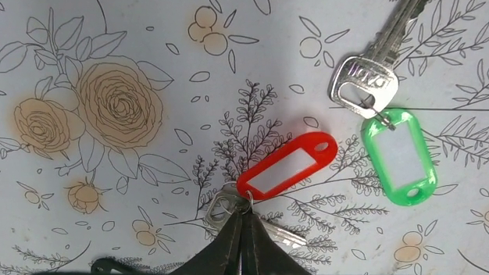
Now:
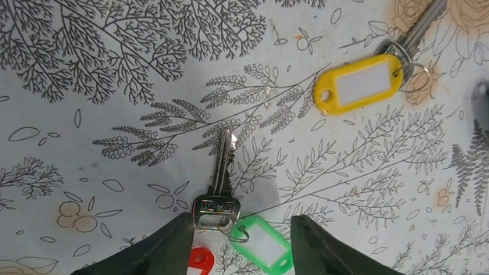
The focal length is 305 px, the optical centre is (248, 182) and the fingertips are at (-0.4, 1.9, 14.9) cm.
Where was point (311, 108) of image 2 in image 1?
out of view
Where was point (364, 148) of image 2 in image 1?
out of view
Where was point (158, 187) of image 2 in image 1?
[310, 25]
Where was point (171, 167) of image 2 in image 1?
[336, 1]
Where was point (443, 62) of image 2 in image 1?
out of view
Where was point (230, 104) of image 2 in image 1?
out of view
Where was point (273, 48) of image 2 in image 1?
out of view
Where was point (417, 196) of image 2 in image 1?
out of view
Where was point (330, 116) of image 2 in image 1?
out of view
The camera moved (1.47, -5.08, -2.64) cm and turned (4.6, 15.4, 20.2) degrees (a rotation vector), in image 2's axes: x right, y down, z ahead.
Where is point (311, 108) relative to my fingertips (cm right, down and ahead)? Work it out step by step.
Same point in image 1: out of view, so can't triangulate
Depth by eye ≈ 15.0 cm
Right of the camera = (x − centre x) × depth ÷ focal length = (311 − 248) × 15.0 ÷ 305 = 3.1 cm
Down from the camera = (y − centre y) × depth ÷ focal length = (108 − 182) × 15.0 ÷ 305 = -3.6 cm
Offset = (right, down, depth) − fingertips = (3.1, -3.6, 15.0) − (-0.4, 1.9, 14.9) = (3.5, -5.5, 0.1) cm
Is that point where the fingertips would close? no
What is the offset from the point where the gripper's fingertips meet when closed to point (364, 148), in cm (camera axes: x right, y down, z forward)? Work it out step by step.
Same point in image 1: out of view, so can't triangulate
Depth by eye ≈ 16.8 cm
Right of the camera = (x − centre x) × depth ÷ focal length = (364 − 248) × 16.8 ÷ 305 = 6.4 cm
Down from the camera = (y − centre y) × depth ÷ focal length = (148 − 182) × 16.8 ÷ 305 = -1.9 cm
Offset = (right, down, depth) − fingertips = (6.4, -1.9, 16.8) − (-0.4, 1.9, 14.9) = (6.8, -3.8, 1.9) cm
Is that point where the fingertips would close? no
